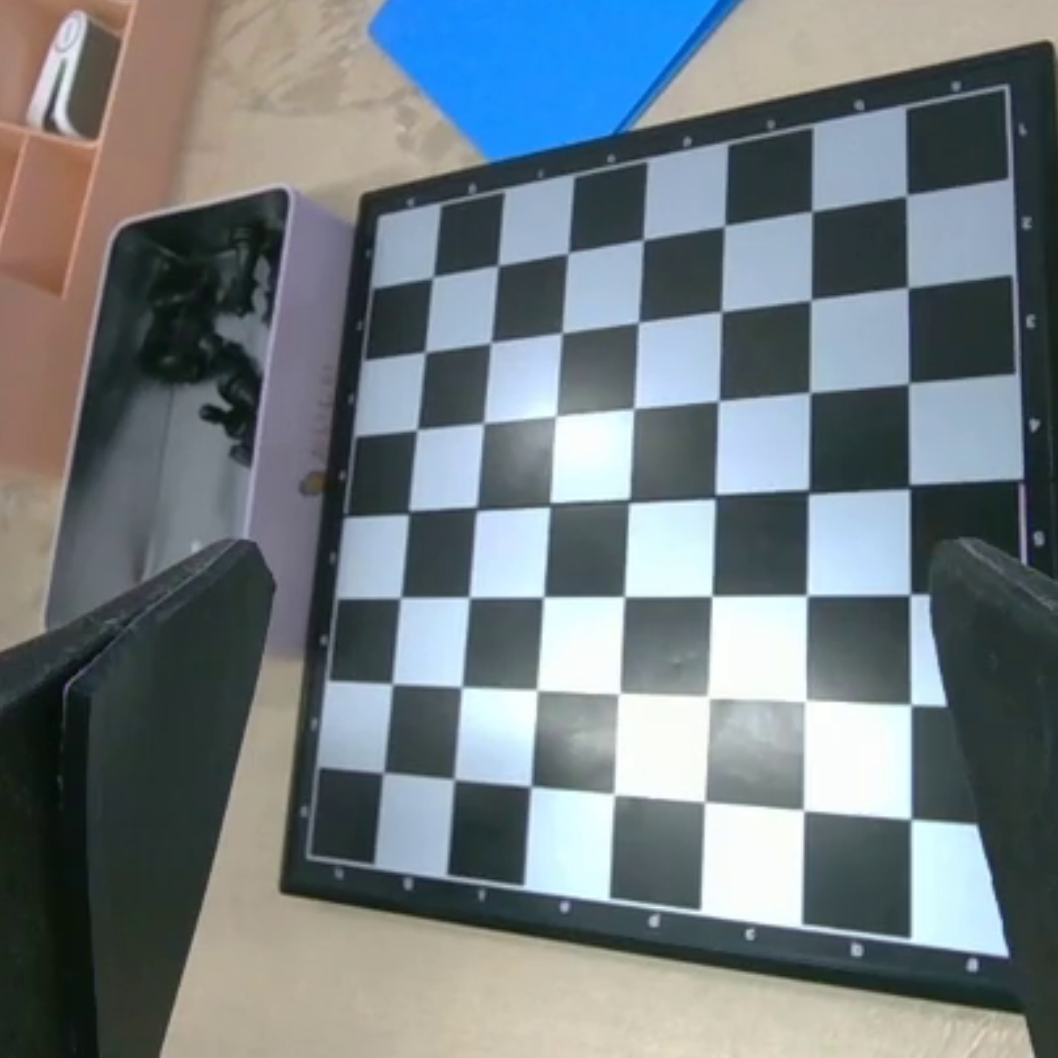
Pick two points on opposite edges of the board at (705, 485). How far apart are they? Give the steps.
Physical size ≈ 28.0 cm
Opposite edges: (652, 950), (749, 109)
Size in pixels = √((749 − 652)² + (950 − 109)²) = 847 px
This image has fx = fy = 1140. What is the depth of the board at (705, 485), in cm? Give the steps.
Depth = focal length × physical size ÷ size in pixels = 1140 × 28.0 ÷ 847 = 37.7 cm
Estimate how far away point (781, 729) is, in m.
0.342
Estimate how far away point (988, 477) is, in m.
0.330
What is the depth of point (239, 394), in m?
0.492
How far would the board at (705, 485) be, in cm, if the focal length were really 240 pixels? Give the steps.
Depth = focal length × physical size ÷ size in pixels = 240 × 28.0 ÷ 847 = 7.9 cm
